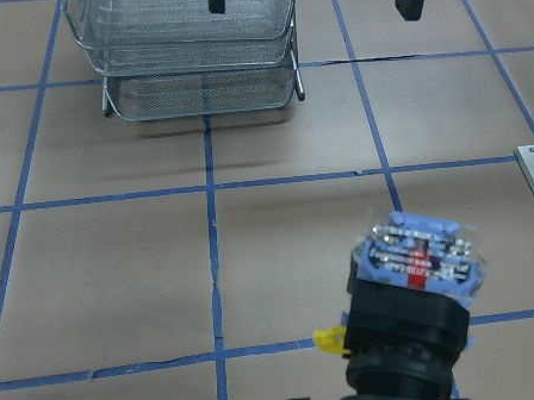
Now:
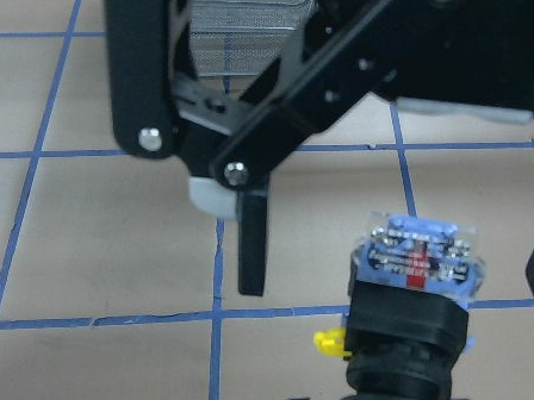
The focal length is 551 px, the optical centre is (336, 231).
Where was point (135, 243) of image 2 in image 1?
[128, 289]
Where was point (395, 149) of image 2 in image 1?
[381, 173]
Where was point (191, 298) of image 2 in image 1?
[191, 340]
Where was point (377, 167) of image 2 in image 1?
[365, 192]
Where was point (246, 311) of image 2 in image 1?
[249, 348]
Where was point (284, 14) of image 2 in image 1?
[261, 50]
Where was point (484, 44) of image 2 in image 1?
moved
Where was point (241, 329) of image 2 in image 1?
[246, 367]
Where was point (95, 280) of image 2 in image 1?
[90, 331]
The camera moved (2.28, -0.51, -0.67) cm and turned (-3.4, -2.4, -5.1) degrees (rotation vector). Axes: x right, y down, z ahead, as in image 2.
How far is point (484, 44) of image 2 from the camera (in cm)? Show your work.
In image 1: it moved, so can't triangulate
Depth ≈ 11.0 cm
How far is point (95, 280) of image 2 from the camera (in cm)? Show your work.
In image 1: (90, 331)
Lens distortion: small
Without the rotation = (90, 331) rotated by (3.4, 2.4, 5.1) degrees = (113, 276)
Parallax in x = 113 - 95 = 18 px
Pixels from centre = 113 - 336 = -223 px
Depth = (focal length · move right - pixels from centre · move ahead) / parallax = (551 · 2.28 - (-223) · (-0.67)) / 18 = (1256.28 - 149.41) / 18 = 1106.87 / 18 = 61.5 cm
